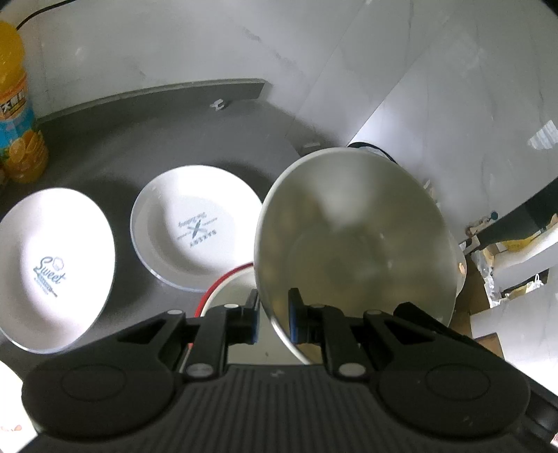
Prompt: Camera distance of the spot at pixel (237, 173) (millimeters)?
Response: 405 millimeters

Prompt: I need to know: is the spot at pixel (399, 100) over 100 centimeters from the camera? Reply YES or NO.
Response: NO

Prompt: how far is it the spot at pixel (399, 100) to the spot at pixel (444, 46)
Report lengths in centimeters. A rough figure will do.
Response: 27 centimeters

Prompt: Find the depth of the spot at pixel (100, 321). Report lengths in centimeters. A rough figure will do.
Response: 24 centimeters

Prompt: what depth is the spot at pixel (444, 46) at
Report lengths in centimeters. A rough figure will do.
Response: 53 centimeters

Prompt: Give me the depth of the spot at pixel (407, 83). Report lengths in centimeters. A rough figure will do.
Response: 70 centimeters

